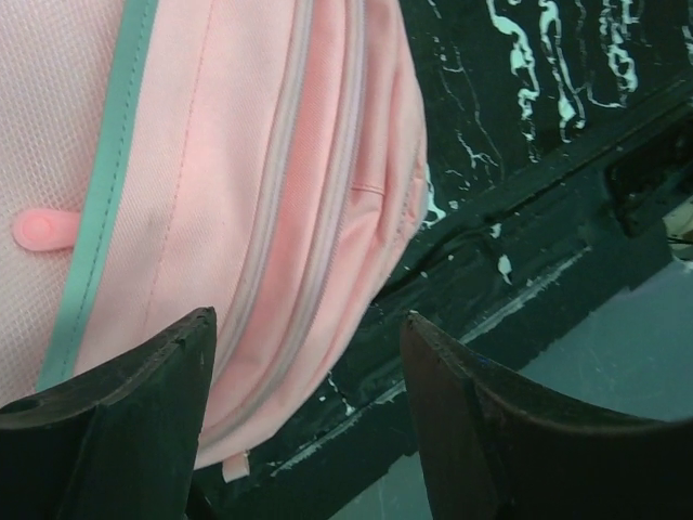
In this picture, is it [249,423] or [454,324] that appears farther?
[454,324]

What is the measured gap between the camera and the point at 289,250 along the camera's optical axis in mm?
177

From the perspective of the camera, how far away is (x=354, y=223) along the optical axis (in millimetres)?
218

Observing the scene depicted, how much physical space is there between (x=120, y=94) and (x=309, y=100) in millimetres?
65

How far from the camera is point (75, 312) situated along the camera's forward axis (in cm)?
14.6

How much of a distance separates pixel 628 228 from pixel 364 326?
0.873ft

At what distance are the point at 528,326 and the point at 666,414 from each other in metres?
0.21

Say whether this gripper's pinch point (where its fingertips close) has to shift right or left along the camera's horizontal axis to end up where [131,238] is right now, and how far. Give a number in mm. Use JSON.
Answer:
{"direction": "left", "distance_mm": 59}

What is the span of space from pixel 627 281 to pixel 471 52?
0.830ft

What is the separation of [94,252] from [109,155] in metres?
0.03

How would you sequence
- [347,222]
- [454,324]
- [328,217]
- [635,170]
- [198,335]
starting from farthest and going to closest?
[635,170]
[454,324]
[347,222]
[328,217]
[198,335]

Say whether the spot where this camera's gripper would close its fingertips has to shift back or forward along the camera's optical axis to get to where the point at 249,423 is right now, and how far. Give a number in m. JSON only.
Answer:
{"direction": "forward", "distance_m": 0.045}

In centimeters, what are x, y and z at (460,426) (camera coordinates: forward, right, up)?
(9.0, 2.2, -3.2)

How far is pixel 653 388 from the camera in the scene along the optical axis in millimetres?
469

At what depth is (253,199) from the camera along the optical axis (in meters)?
0.17

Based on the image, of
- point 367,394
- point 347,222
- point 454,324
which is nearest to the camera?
point 347,222

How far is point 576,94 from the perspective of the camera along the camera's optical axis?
0.40m

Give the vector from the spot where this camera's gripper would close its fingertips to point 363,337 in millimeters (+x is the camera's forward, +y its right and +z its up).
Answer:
(188, 25, -36)

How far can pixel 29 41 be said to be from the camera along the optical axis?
0.469 ft

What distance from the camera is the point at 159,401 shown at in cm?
9.3

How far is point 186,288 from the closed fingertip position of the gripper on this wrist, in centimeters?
4.7

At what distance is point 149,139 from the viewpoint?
5.96 inches

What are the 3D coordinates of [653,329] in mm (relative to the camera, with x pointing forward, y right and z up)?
(462, 291, -67)

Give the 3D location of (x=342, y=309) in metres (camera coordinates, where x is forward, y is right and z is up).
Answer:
(0.214, -0.002, -0.022)

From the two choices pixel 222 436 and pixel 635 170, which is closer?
pixel 222 436
